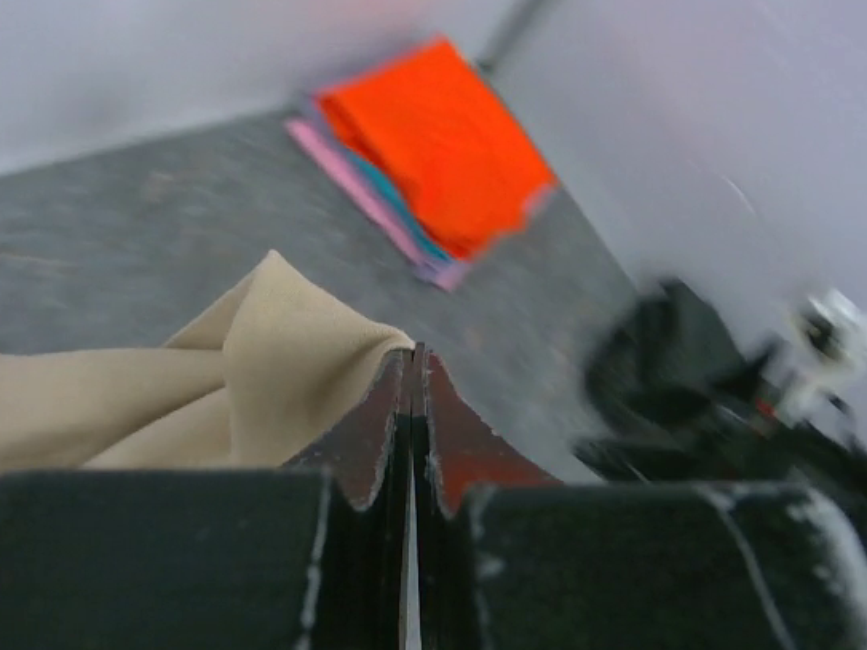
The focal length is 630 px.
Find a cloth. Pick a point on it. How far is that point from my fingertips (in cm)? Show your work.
Where the fingertips would meet: at (412, 357), depth ≈ 14.9 cm
Cloth: at (422, 117), depth ≈ 68.9 cm
Ahead = object depth − fingertip depth = 68.9 − 14.9 = 54.0 cm
Right of the fingertips ≈ 0.5 cm
Down from the fingertips ≈ -19.6 cm
Distance = √(ahead² + right² + down²) = √(54.0² + 0.5² + (-19.6)²) = 57.4 cm
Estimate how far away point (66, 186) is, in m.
0.570
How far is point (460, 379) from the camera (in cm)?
65.8
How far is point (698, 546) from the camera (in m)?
0.031
